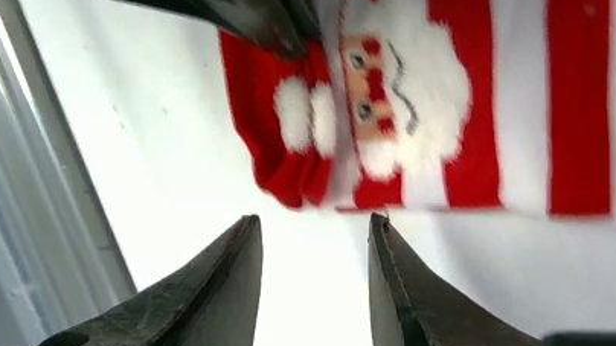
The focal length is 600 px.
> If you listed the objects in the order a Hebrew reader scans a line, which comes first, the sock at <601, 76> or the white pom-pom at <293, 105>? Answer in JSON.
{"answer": "the sock"}
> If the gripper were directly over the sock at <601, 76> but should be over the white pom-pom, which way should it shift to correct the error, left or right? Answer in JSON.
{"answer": "left"}
